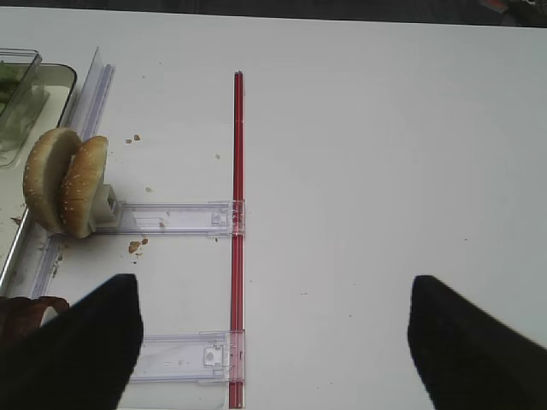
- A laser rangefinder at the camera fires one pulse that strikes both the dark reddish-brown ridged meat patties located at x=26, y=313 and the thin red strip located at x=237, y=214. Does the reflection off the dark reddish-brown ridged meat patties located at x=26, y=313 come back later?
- No
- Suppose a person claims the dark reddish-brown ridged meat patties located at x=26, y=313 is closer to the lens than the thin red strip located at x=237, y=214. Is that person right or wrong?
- Right
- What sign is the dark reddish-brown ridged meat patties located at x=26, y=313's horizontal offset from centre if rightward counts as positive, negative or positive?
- Negative
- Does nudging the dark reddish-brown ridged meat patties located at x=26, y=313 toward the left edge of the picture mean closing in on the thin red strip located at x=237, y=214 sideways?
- No
